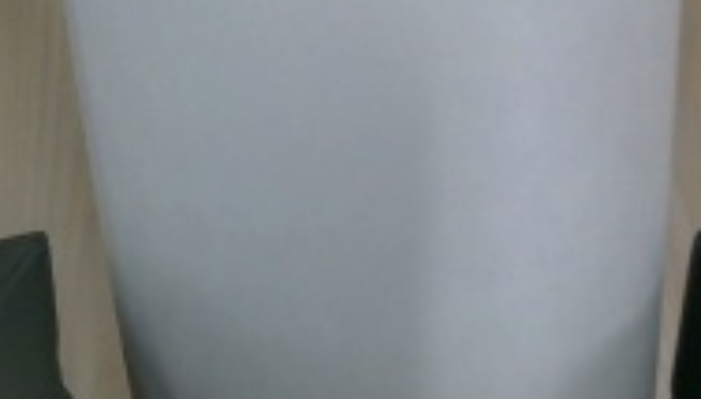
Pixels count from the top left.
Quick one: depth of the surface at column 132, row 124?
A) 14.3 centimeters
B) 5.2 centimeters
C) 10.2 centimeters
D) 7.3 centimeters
D
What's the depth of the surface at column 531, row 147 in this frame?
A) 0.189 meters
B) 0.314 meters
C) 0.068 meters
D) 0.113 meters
C
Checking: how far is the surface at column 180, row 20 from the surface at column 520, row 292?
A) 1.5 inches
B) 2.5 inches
A
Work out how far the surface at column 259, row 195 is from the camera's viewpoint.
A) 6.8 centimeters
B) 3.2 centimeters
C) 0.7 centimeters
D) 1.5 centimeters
A
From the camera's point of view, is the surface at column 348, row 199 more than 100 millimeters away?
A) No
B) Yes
A
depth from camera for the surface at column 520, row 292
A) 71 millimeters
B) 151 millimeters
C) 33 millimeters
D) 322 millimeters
A
